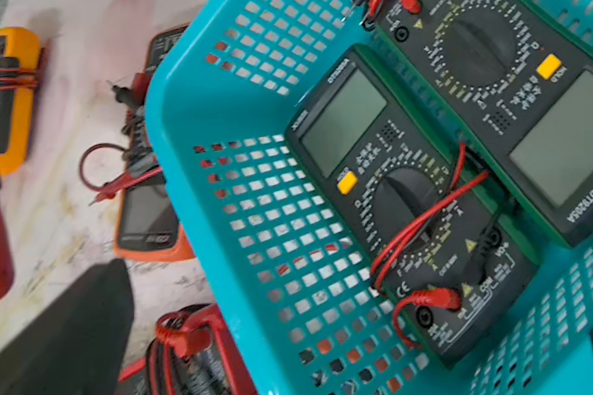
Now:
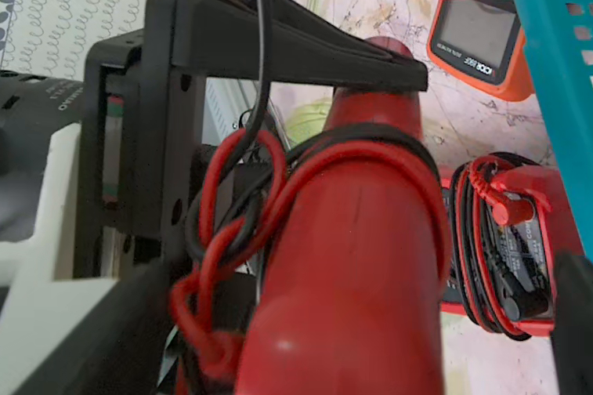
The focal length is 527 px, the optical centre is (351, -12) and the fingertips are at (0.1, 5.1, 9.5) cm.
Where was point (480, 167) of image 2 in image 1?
[165, 323]
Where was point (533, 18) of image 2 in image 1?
[167, 163]
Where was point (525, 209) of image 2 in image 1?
[204, 337]
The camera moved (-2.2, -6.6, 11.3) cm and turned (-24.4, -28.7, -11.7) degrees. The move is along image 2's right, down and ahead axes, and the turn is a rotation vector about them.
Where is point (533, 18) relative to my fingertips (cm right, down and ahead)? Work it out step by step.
Same point in image 1: (167, 163)
Lens distortion: small, but non-square pixels can throw off triangulation
Depth by eye ≈ 22.7 cm
Right of the camera = (x - centre x) * depth / focal length = (533 - 351) * 22.7 / 527 = 7.8 cm
Down from the camera = (y - centre y) * depth / focal length = (18 - (-12)) * 22.7 / 527 = 1.3 cm
Offset = (right, down, depth) - fingertips = (7.8, 1.3, 22.7) - (0.1, 5.1, 9.5) = (7.7, -3.8, 13.2) cm
Between the fingers? no
